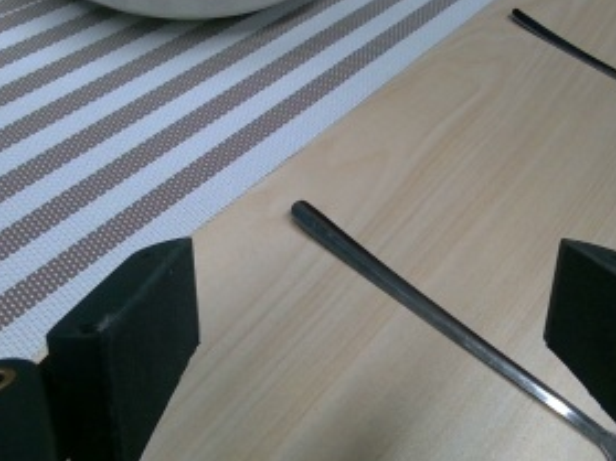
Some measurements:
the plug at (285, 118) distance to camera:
no plug in view
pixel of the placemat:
(51, 135)
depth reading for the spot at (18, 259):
17.1 cm
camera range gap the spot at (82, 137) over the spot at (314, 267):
2.7 cm
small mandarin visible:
false
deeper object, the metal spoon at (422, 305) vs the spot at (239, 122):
the spot at (239, 122)
